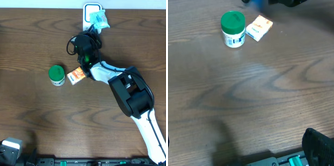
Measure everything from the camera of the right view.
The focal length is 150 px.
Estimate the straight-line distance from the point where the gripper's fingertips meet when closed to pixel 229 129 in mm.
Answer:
280

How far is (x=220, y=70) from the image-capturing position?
0.423 metres

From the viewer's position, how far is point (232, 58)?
0.442 metres

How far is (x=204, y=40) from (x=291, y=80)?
11.53 inches

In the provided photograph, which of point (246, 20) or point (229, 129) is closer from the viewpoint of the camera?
point (229, 129)

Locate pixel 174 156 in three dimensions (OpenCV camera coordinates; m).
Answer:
(-0.177, 0.169, 0.325)

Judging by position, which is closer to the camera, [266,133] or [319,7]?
[266,133]

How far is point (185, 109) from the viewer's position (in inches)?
14.59

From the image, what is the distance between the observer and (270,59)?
1.465 ft

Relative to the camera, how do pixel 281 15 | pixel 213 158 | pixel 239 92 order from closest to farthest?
1. pixel 213 158
2. pixel 239 92
3. pixel 281 15

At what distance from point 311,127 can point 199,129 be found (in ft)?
0.886

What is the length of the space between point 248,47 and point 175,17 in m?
0.288

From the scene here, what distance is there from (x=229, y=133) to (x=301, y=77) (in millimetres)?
241

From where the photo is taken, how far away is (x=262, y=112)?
15.04 inches

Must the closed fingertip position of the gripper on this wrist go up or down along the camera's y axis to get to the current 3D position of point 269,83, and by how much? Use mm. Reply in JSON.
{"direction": "up", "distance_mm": 32}

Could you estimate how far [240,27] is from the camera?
0.385 m

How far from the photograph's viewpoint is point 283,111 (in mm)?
388

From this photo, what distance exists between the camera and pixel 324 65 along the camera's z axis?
0.449 metres

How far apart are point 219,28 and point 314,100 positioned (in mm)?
358

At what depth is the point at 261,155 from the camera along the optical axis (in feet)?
1.124

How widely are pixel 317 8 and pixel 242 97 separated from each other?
1.359ft

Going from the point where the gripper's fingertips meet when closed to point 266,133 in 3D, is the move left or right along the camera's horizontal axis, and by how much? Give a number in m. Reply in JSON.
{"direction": "right", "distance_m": 0.047}

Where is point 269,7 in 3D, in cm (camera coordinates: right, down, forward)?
(6.2, -26.5, 53.3)

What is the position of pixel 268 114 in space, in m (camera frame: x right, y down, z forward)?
(0.043, 0.078, 0.382)

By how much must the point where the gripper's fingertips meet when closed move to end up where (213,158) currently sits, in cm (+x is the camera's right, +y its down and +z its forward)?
(-7.4, 13.8, 23.7)

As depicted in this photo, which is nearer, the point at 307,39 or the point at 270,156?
the point at 270,156

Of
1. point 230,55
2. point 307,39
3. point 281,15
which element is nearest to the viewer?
point 230,55
